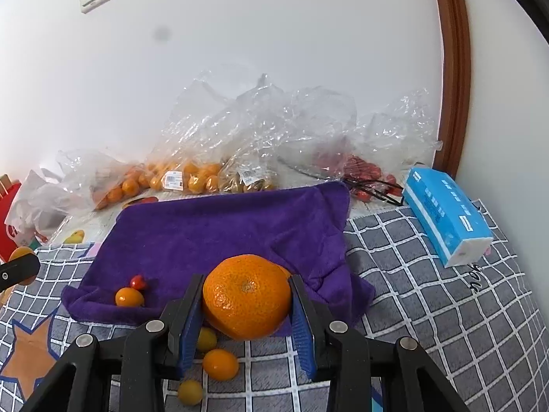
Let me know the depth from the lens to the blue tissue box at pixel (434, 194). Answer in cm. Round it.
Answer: 26 centimetres
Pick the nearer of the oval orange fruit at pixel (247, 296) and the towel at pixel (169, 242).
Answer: the oval orange fruit
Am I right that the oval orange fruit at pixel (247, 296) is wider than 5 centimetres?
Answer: no
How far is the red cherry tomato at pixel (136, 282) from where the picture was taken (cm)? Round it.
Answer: 27 centimetres
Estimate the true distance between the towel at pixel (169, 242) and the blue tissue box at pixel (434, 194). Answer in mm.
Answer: 396 millimetres
